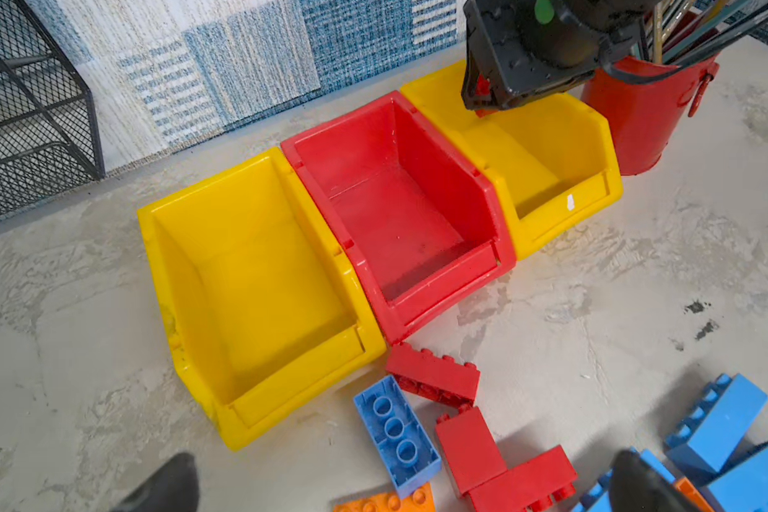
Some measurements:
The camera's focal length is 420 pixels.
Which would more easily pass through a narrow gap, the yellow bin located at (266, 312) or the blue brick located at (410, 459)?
the blue brick
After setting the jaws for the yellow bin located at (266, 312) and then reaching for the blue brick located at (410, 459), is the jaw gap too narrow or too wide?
too wide
